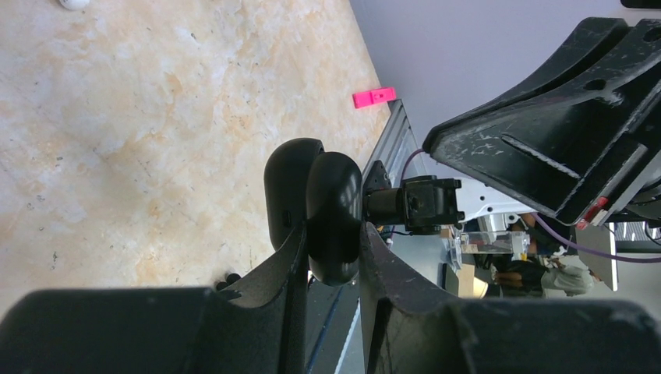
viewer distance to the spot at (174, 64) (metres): 0.301
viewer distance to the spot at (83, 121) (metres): 0.237
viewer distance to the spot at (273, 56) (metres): 0.418
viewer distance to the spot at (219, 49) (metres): 0.346
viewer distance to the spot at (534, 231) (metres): 1.353
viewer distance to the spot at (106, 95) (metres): 0.251
